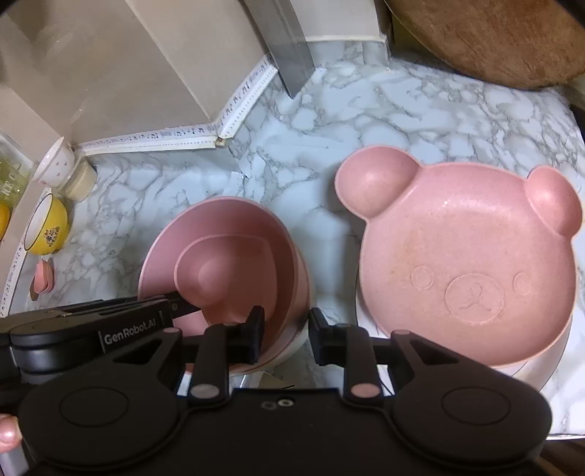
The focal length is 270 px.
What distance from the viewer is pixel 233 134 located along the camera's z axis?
285 mm

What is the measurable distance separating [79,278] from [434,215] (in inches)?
20.24

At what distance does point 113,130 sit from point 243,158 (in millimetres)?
252

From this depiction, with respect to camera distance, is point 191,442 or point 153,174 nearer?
point 191,442

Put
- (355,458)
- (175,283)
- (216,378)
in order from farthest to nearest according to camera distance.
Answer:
(175,283) > (216,378) > (355,458)

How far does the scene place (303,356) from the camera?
0.223 metres

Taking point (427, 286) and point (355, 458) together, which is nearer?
point (355, 458)

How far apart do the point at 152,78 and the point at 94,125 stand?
0.231 metres

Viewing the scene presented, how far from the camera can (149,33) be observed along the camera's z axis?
0.161 meters

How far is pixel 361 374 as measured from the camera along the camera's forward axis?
65 millimetres

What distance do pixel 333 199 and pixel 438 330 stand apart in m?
0.165

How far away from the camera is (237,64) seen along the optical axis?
0.905ft

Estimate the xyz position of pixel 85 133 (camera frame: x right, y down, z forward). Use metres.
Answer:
(-0.394, -0.226, 0.389)

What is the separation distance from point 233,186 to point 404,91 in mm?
277

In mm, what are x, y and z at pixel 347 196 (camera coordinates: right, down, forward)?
(49, -41, 211)

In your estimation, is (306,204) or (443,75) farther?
(443,75)

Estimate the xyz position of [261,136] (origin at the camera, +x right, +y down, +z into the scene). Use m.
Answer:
(-0.033, -0.149, 0.339)

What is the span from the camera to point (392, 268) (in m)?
0.200

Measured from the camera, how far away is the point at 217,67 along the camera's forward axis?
0.822 ft

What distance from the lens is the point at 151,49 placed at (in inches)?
7.05

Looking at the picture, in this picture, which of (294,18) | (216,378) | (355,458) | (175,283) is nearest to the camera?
(355,458)

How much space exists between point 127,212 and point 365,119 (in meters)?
0.377

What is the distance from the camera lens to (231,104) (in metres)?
0.290
